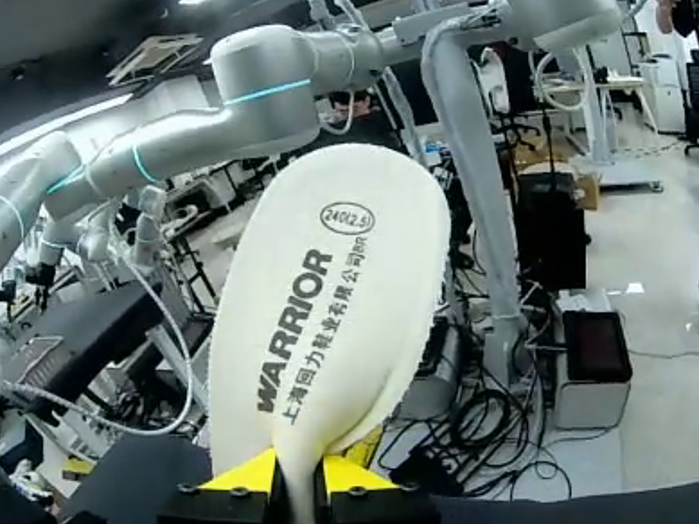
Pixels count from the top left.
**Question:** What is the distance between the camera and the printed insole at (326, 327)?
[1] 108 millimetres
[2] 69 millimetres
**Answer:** 1

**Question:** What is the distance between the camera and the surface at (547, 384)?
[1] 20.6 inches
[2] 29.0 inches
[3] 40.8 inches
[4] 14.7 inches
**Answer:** 3

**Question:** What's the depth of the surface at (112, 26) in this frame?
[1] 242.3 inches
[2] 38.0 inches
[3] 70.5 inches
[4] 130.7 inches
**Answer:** 4

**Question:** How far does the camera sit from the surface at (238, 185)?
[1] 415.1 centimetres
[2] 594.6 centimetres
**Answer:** 2

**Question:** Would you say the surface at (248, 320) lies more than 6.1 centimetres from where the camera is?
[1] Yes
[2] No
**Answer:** 1

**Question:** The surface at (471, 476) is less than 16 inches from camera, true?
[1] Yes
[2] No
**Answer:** 2

